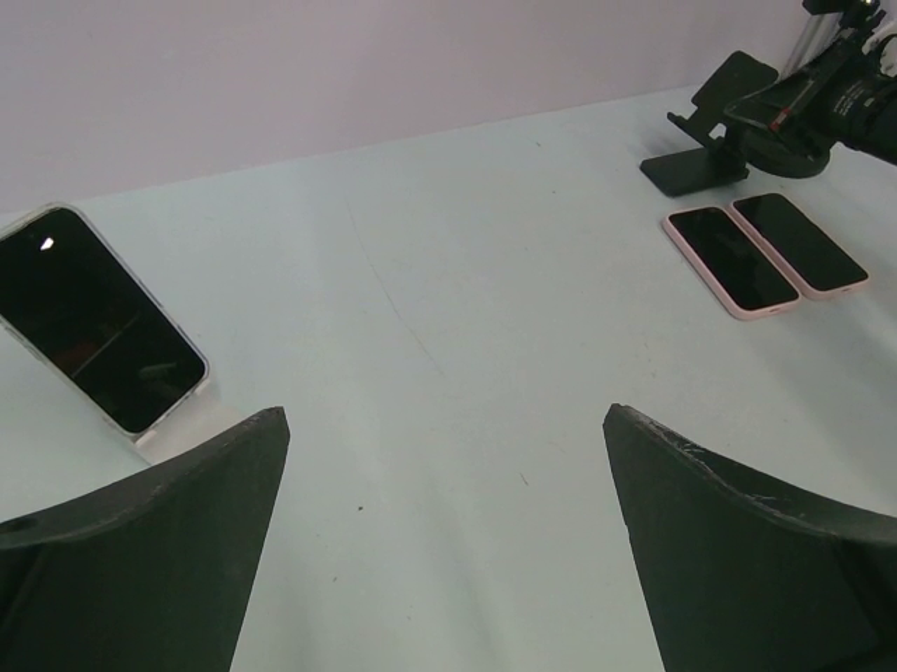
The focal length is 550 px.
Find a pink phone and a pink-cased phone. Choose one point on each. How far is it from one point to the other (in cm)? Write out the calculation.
Pink phone: at (810, 259), depth ~ 56.0 cm
Pink-cased phone: at (736, 311), depth ~ 51.9 cm
Gap in the image plane ~ 11.4 cm
Depth gap = 56.0 - 51.9 = 4.1 cm
Straight-line distance = sqrt(gap in the image plane**2 + depth gap**2) = sqrt(11.4**2 + 4.1**2) = 12.1 cm
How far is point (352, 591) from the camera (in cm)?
36.4
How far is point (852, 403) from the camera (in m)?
0.467
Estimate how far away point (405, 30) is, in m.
0.583
